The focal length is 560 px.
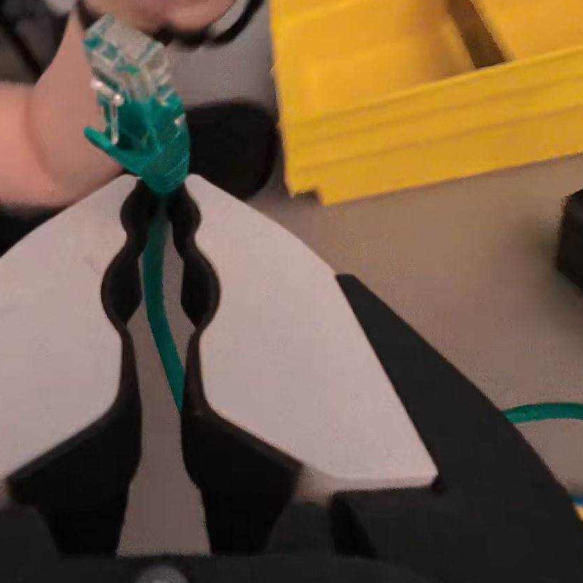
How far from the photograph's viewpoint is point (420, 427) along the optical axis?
7.9 cm

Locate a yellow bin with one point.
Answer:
[548, 16]

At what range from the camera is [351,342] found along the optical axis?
88 millimetres

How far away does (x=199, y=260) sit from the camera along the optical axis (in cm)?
9.8

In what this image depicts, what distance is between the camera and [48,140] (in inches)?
15.61

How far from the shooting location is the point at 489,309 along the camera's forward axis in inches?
14.73

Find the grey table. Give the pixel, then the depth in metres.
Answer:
(440, 268), 0.394 metres

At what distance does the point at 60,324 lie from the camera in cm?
8.2

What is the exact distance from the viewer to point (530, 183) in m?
0.415

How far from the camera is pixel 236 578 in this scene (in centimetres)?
5.6

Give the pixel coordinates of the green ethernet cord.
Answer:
[158, 319]
